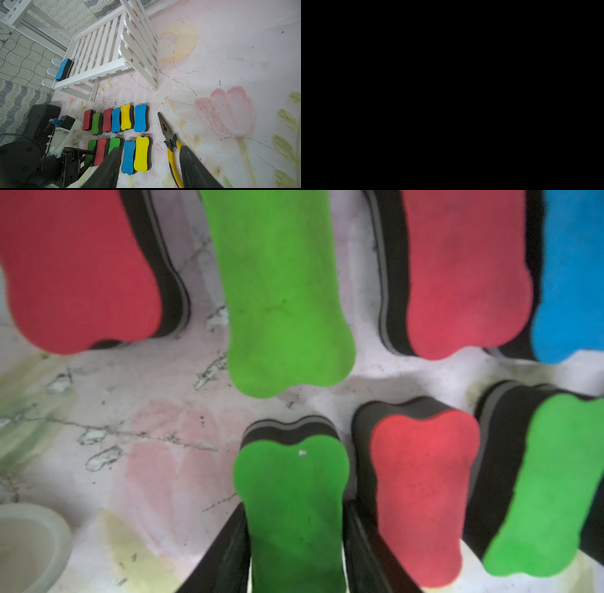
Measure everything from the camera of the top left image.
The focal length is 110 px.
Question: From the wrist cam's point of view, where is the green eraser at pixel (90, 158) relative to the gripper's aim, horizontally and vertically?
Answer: Translate 18.0cm to the left and 22.3cm down.

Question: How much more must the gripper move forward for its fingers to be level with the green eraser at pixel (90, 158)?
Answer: About 13.8cm along the axis.

